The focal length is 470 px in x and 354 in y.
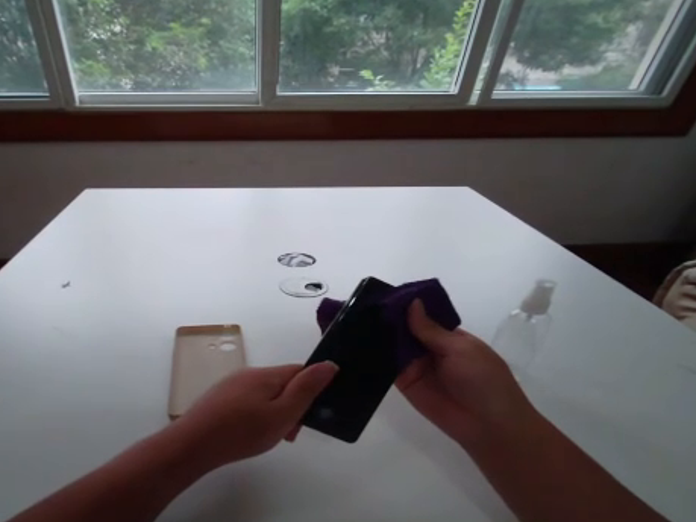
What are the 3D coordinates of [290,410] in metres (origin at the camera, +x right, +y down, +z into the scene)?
(-0.042, 0.143, 0.332)

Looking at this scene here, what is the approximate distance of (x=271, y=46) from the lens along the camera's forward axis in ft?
5.065

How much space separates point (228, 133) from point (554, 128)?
1.266 m

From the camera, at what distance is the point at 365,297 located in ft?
1.274

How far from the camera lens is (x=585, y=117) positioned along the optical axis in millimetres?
2082

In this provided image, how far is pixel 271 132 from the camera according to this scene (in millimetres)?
1776

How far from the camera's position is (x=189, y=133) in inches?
67.97

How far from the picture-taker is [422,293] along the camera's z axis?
39.8 cm

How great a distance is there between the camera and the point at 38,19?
1.359 meters

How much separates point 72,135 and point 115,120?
19.8 centimetres

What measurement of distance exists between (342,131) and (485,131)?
0.564 m

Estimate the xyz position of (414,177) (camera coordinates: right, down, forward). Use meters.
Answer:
(0.251, -0.448, 2.066)

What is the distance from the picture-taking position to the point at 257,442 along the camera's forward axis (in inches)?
12.58

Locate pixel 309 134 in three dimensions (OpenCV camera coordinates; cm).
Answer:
(-15.6, -62.7, 183.4)

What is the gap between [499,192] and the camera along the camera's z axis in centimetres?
227.1

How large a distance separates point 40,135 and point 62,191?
12.75 inches
